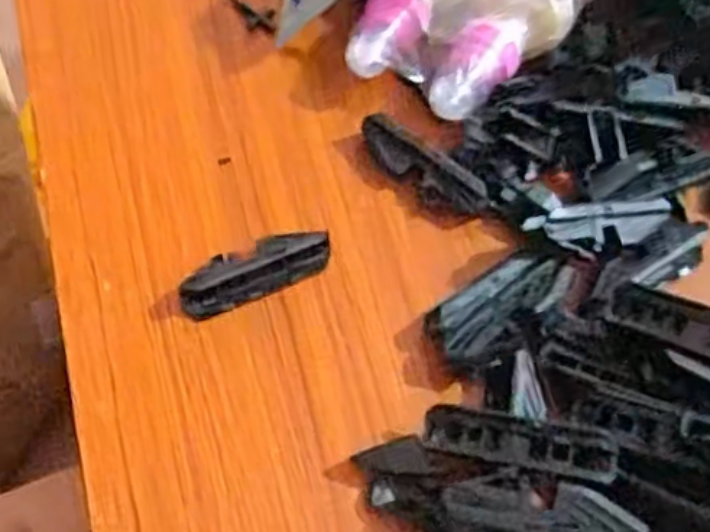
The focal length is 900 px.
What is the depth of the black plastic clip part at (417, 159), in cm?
43.3
